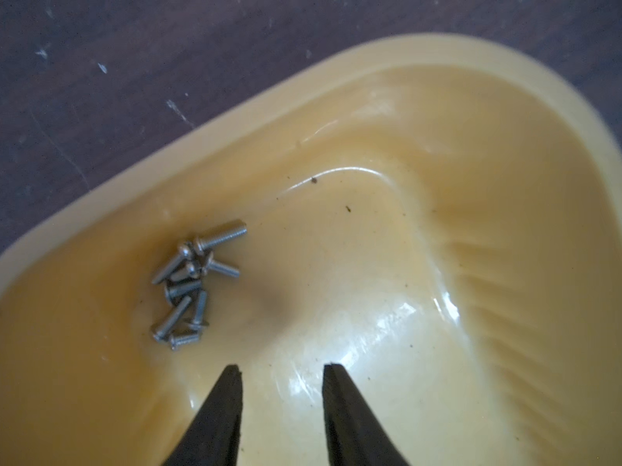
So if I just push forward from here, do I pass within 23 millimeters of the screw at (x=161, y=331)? no
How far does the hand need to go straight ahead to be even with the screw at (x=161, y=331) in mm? about 27 millimeters
